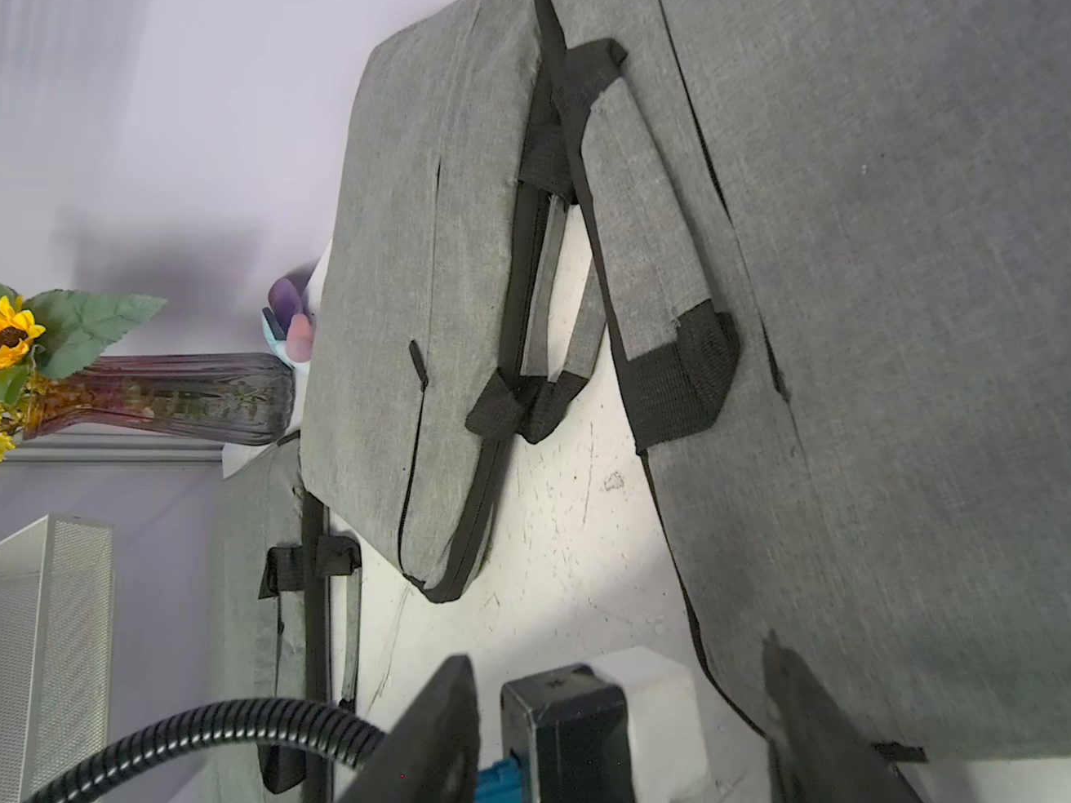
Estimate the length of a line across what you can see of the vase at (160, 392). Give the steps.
Physical size ≈ 7.5 cm
Endpoints: (159, 431), (161, 356)
Size in the image = sqrt((161 - 159)^2 + (431 - 356)^2) = 75 px
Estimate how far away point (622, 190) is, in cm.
24.0
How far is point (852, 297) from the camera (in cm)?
18.1
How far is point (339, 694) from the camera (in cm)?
50.0
